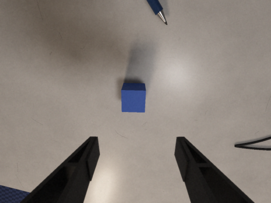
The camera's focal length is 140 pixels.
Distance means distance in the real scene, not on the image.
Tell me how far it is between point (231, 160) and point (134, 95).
~23.4 cm

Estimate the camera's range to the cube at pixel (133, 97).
~18.9 cm

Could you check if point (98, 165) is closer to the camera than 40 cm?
Yes

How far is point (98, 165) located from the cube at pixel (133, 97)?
~17.8 cm

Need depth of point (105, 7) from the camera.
~17.6 cm

